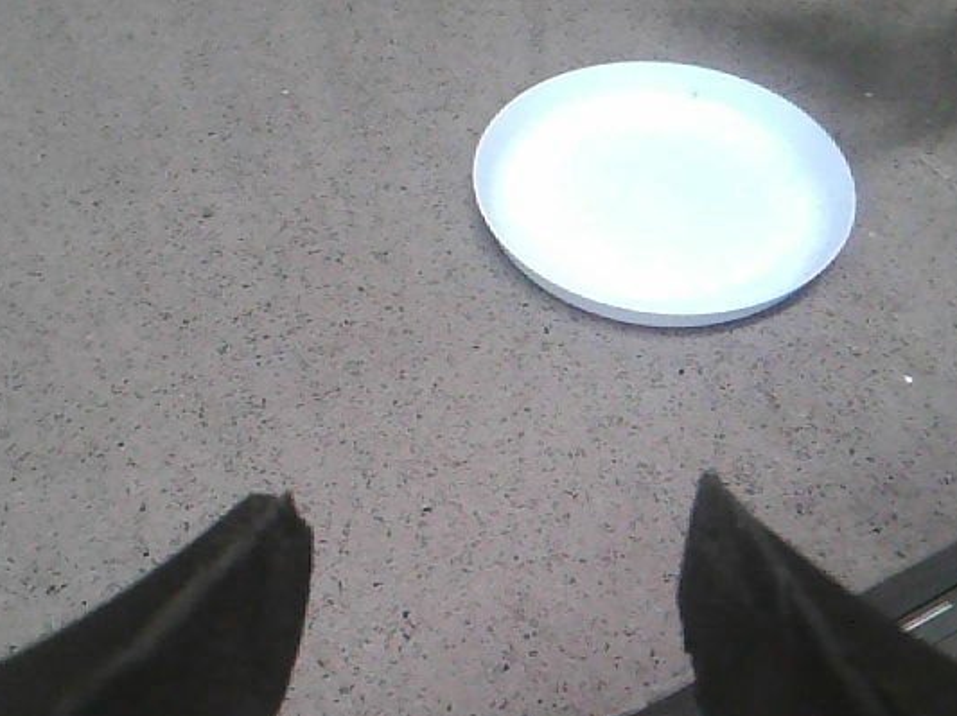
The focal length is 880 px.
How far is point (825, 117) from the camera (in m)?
0.486
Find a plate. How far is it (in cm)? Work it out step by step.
Location: (658, 192)
Edge pixels: (476, 193), (853, 193)
Apparent size = 853 − 476 = 377 px
Actual size ≈ 18.0 cm
Distance = focal length × actual size / apparent size = 880 × 18.0 / 377 = 42.0 cm
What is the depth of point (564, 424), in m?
0.361
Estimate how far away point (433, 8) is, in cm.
55.4
